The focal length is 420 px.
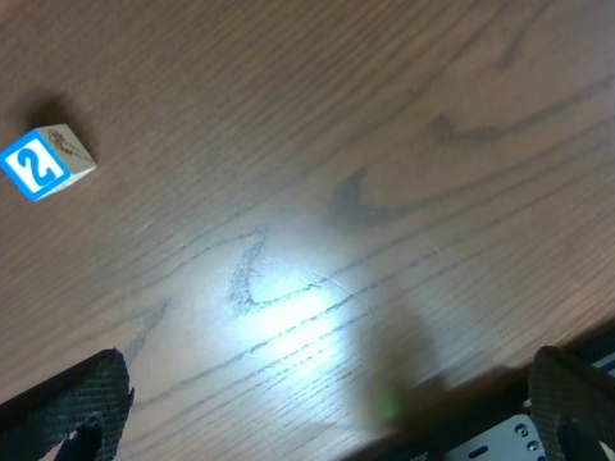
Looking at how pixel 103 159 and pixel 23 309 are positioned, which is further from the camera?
pixel 23 309

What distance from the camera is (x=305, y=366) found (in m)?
0.30

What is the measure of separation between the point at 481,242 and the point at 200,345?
20.7cm

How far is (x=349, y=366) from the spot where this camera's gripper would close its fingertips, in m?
0.22

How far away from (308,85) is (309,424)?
0.25 metres

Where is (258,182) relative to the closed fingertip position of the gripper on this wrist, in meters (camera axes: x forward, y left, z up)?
(0.165, 0.034, 0.064)

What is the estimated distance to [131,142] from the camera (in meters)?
0.25

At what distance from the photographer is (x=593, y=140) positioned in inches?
9.95

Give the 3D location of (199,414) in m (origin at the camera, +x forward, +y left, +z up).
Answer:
(0.318, 0.082, -0.139)

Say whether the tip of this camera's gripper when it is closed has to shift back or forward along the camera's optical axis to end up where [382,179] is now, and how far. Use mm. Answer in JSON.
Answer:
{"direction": "forward", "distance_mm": 165}

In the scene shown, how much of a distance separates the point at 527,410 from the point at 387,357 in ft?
0.34

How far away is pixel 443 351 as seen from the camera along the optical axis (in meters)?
0.30

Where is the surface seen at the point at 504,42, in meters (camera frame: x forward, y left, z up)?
(0.234, -0.114, 0.109)

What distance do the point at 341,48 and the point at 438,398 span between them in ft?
0.85

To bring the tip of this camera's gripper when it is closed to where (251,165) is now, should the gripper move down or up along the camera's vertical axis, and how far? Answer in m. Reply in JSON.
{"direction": "up", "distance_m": 0.074}

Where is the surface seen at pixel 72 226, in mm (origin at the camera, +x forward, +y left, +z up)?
(268, 149, 3)

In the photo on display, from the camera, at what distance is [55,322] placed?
291 millimetres

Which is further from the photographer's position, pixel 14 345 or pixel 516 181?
pixel 14 345

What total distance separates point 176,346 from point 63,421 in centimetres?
23.4

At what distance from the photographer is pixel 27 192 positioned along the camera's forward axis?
0.23m

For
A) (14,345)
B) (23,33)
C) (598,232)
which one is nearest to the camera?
(23,33)

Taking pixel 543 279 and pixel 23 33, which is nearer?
pixel 23 33

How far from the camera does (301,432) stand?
325 millimetres

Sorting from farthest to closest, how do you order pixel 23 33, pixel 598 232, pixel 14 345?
pixel 14 345, pixel 598 232, pixel 23 33

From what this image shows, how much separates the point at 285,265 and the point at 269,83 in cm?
11.5

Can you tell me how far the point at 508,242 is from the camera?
275mm

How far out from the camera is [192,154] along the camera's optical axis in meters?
0.25
